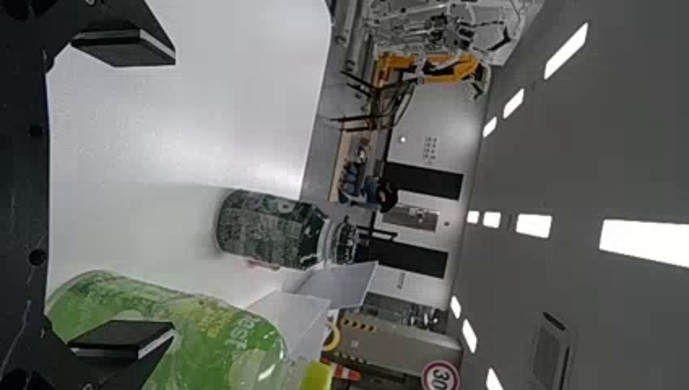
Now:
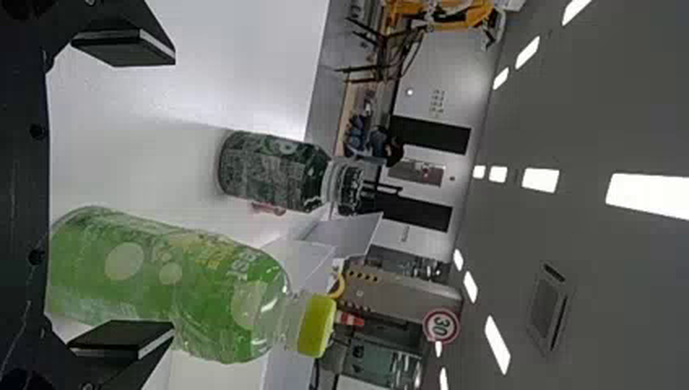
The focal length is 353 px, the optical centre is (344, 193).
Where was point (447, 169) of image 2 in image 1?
[441, 215]
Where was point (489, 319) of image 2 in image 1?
[491, 371]
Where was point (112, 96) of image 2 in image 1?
[123, 165]
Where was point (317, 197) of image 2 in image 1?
[313, 254]
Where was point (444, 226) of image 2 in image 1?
[440, 272]
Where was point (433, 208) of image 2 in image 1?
[428, 254]
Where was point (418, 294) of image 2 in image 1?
[415, 345]
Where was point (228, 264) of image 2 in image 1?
[227, 331]
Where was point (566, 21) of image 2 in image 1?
[548, 75]
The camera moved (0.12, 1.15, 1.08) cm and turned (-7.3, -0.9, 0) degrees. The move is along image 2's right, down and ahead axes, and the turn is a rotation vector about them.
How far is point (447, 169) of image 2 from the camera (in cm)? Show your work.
Same point in image 1: (441, 215)
Lens distortion: small
With the camera's turn undone = (441, 215) rotated by (7.3, 0.9, 0) degrees = (447, 170)
Shift in y = 170 − 169 = 1 px, too small to triangulate
Estimated depth ≈ 864.6 cm
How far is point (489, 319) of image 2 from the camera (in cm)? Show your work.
Same point in image 1: (491, 371)
Lens distortion: small
With the camera's turn undone = (491, 371) rotated by (7.3, 0.9, 0) degrees = (490, 319)
Shift in x = 490 − 489 = 1 px, too small to triangulate
Estimated depth ≈ 547.2 cm
